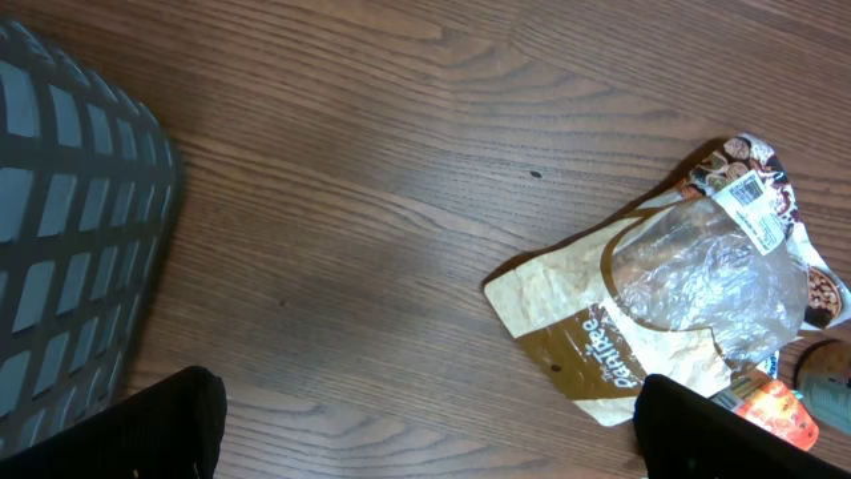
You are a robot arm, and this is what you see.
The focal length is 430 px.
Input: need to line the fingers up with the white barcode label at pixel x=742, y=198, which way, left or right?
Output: Right, judging by the image.
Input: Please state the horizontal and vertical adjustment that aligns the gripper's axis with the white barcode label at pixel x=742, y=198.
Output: The gripper should go 0.211 m right and 0.028 m down.
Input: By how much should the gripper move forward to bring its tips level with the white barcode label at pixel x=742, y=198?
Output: Around 0.199 m to go.
